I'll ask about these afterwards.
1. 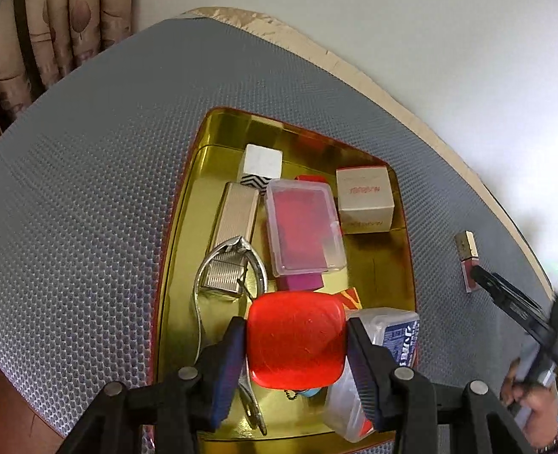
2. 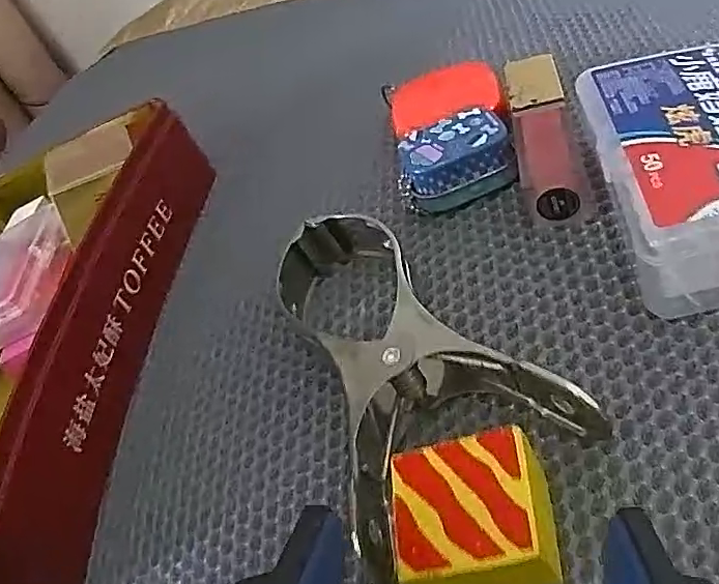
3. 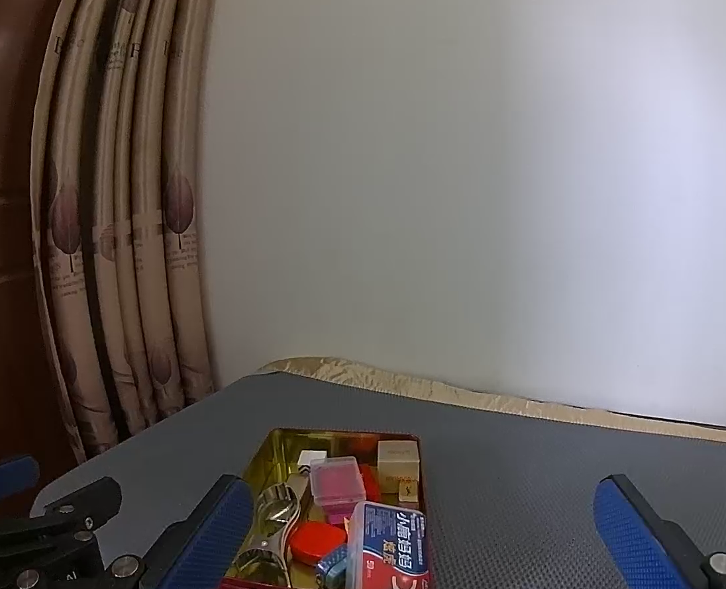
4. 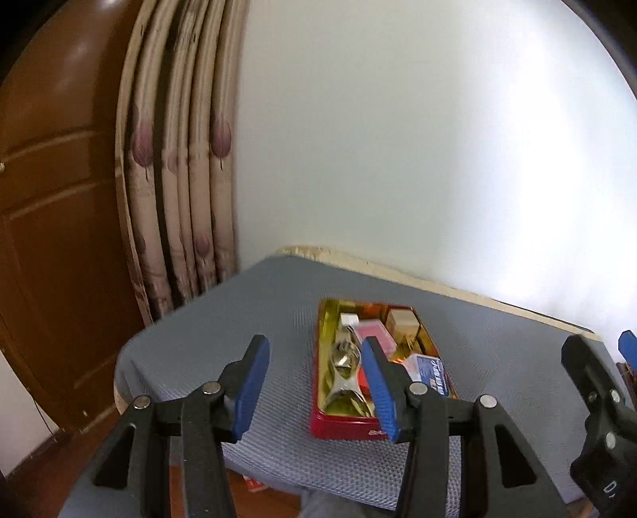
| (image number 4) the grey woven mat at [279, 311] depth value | 47.9 centimeters |
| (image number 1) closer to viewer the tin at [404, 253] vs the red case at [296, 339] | the red case |
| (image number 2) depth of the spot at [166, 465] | 21.9 centimeters |
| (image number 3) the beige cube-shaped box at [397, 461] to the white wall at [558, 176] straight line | 49.7 centimeters |
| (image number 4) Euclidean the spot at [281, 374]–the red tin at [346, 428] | 13.5 centimeters |
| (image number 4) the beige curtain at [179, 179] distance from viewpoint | 66.3 centimeters |
